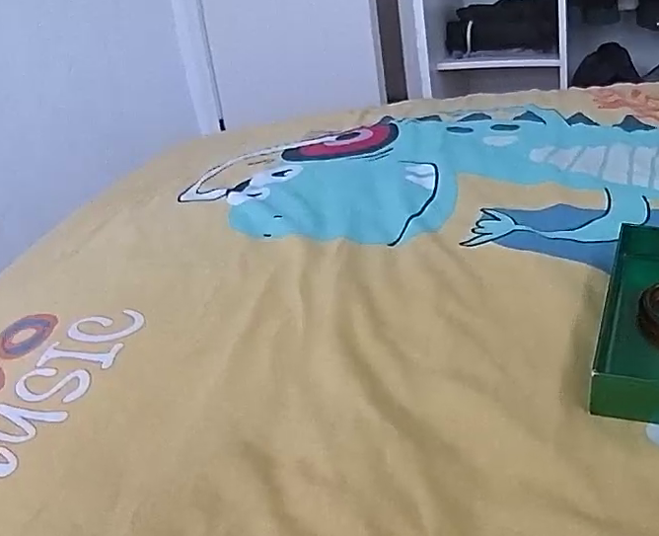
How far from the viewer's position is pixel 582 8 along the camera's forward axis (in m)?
1.513

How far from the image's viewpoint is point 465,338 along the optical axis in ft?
1.460

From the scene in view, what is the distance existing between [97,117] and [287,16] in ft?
2.485

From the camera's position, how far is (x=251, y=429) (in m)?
0.414

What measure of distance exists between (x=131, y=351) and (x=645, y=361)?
1.455 feet

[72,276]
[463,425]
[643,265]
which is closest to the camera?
[463,425]

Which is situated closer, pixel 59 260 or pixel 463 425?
pixel 463 425

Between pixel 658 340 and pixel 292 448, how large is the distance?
0.897 feet

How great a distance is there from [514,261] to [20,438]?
46.9cm

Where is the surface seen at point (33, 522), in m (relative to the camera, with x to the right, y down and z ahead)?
(-0.227, 0.160, 0.379)

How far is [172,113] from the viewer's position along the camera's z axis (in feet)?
8.124

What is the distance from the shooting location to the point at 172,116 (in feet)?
8.111

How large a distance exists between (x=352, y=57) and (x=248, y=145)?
1.097 m

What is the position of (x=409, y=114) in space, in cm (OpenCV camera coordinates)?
(13.5, -29.2, 111.9)

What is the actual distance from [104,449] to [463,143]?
2.087 ft

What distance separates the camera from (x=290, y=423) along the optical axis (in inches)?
16.06

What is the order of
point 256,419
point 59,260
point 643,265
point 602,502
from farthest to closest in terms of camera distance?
point 59,260, point 643,265, point 256,419, point 602,502

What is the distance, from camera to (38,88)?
5.931 feet

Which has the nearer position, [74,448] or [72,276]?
[74,448]

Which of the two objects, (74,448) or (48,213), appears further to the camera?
(48,213)

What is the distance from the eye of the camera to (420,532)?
1.002 ft

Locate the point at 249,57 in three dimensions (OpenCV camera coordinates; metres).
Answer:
(-0.361, -0.852, 2.356)

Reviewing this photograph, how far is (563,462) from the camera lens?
319 mm
